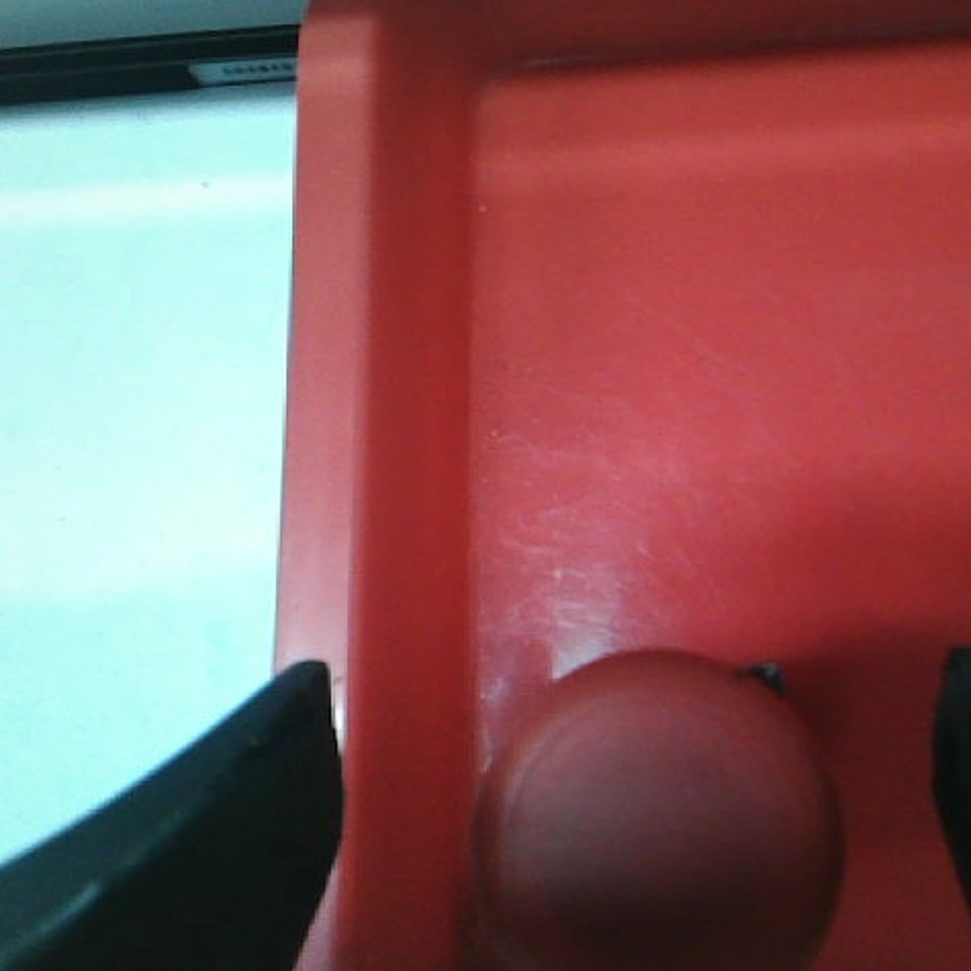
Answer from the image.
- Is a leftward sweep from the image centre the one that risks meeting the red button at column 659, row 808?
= no
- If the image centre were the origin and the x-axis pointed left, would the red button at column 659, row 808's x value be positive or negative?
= negative
